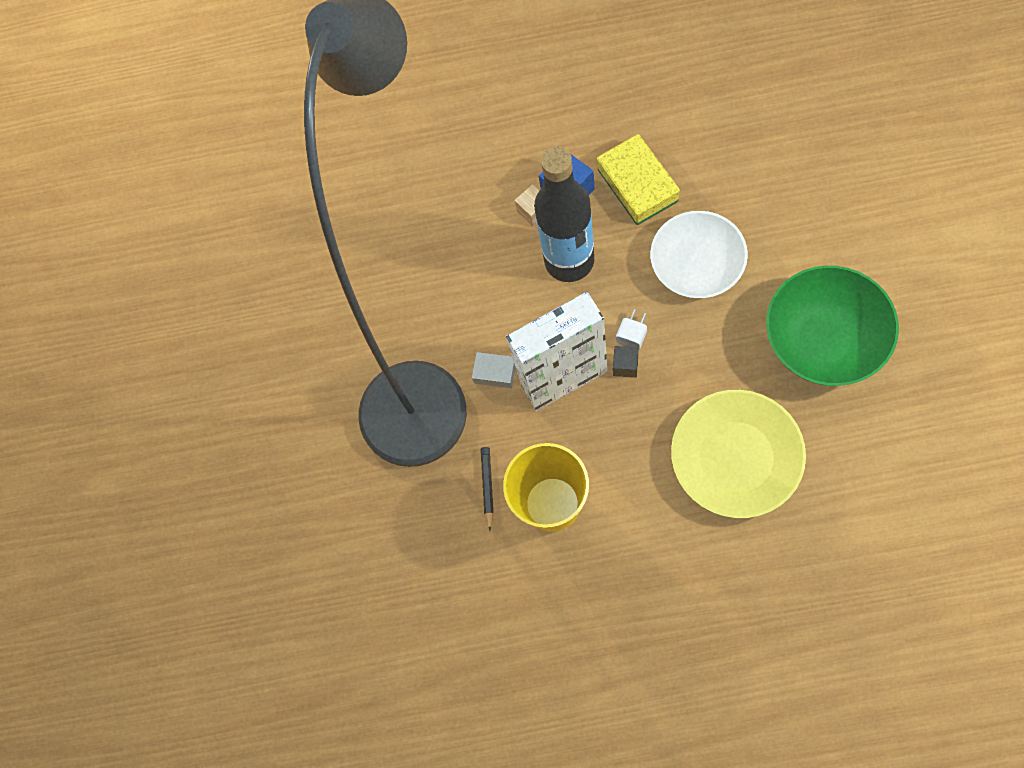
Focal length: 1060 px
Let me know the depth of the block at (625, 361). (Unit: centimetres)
118.2

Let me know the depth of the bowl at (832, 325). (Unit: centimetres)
119.4

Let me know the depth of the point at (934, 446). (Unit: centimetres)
114.3

